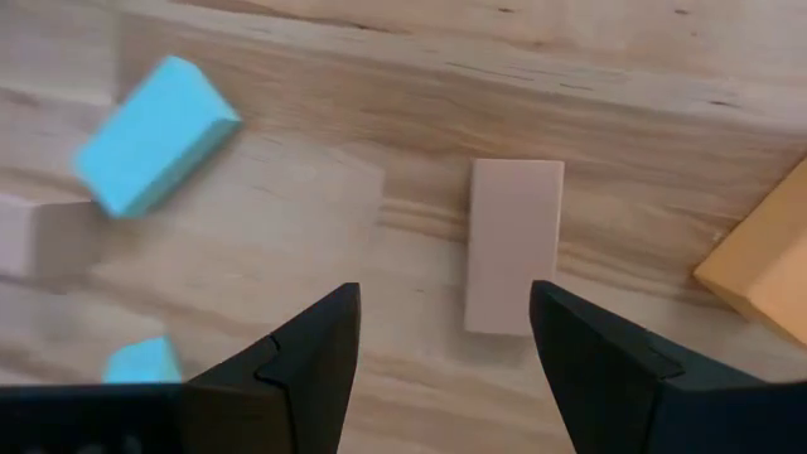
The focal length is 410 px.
If the arm slides the teal block at (154,136) to the left in the image, does that move it away from or toward the tan block at (516,246)?
Options: away from | toward
-> away from
When the wrist drifts left in the image from above the orange block at (763,257), is it going away from or toward the tan block at (516,246)?
Options: away from | toward
-> toward
Were the orange block at (763,257) and the teal block at (154,136) swapped, would the camera then see the orange block at (763,257) to the left or right of the teal block at (154,136)?
Options: right | left
-> left
Moving your eyes upward from the bottom of the picture, which do you hit first: the tan block at (516,246) or the teal block at (154,136)?
Options: the teal block | the tan block
-> the tan block
